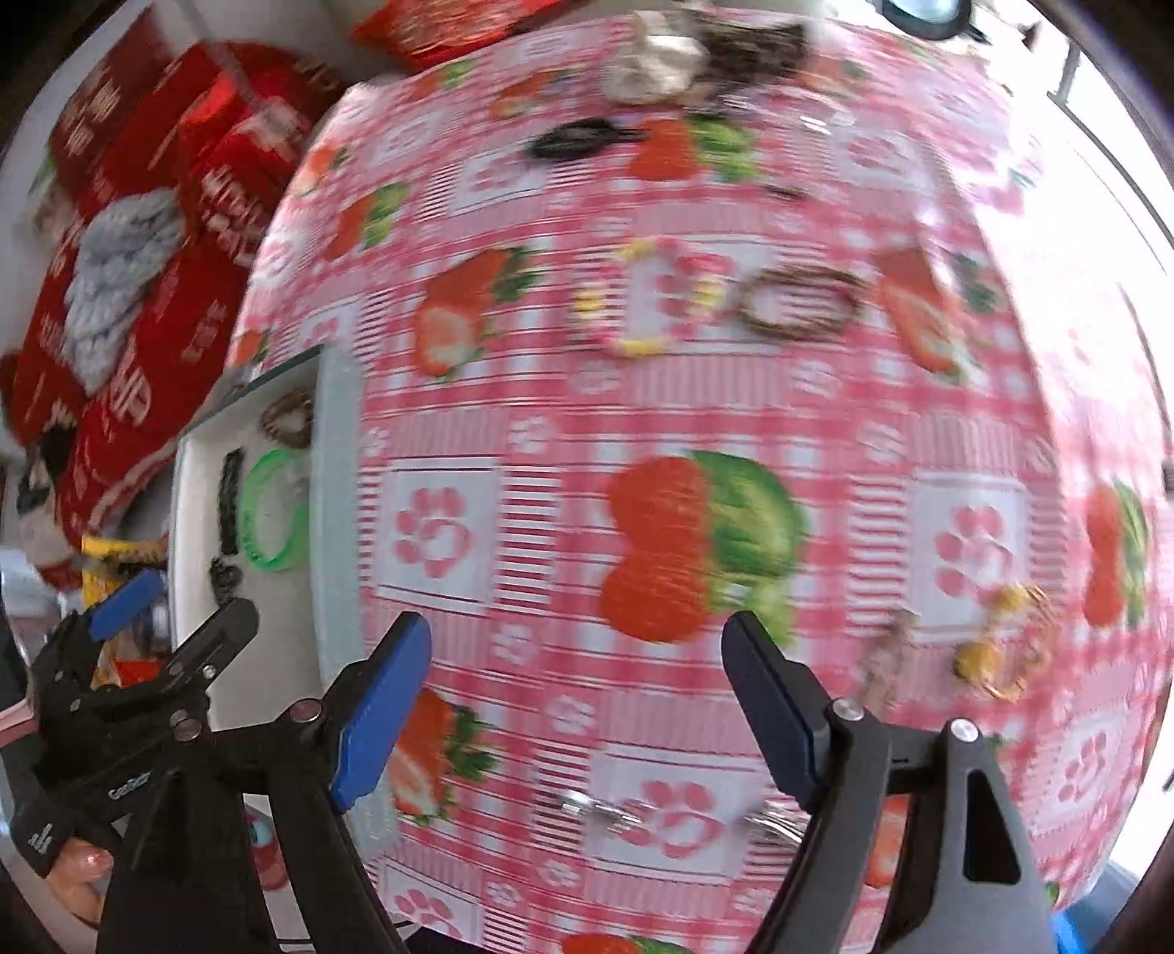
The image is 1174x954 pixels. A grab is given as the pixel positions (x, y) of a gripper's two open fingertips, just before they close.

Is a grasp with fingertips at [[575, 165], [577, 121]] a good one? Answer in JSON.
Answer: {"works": true}

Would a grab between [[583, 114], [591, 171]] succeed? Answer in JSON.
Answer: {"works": true}

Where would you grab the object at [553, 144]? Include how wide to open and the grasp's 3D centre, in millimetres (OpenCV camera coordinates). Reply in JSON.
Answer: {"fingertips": [[574, 116], [587, 172]], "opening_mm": 79, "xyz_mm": [4, -242, 233]}

